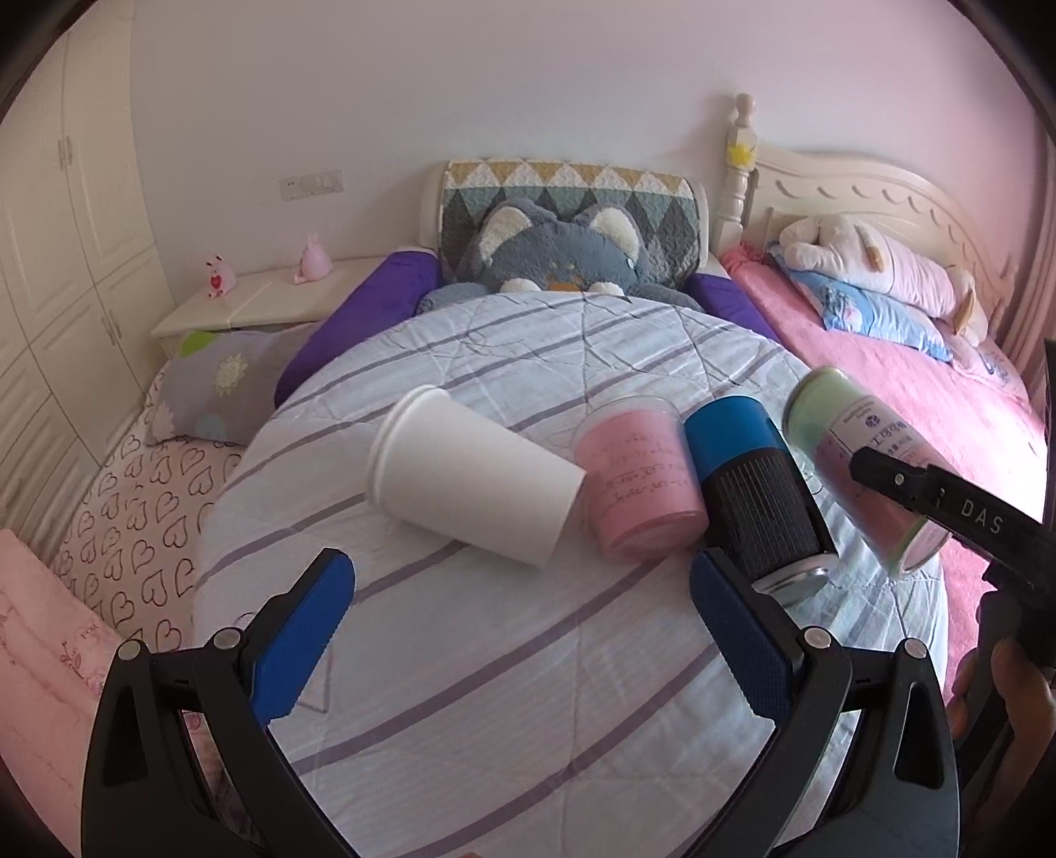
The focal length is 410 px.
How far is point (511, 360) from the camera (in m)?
0.34
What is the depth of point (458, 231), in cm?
93.4
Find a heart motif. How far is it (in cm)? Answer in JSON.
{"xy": [192, 457], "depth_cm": 81.2}
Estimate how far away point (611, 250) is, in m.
0.83
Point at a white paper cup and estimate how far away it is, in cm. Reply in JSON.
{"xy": [445, 468], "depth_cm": 18.2}
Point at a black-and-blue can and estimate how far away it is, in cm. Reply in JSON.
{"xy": [767, 523], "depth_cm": 15.8}
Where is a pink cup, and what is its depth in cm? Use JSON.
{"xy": [647, 511], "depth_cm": 17.5}
